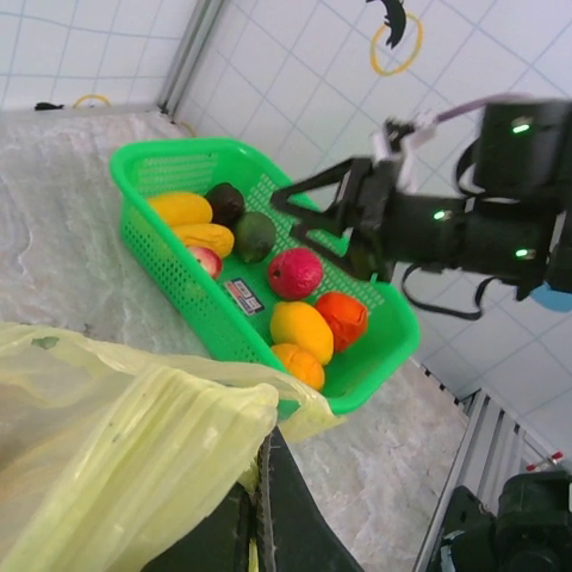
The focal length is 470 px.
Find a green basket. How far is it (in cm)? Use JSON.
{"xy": [151, 167], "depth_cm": 55.9}
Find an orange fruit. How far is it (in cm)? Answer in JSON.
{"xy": [342, 310], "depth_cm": 56.8}
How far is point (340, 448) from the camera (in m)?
0.516
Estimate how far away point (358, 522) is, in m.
0.465
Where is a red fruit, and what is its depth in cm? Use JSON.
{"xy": [294, 273], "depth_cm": 59.0}
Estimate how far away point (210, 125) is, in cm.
85.3
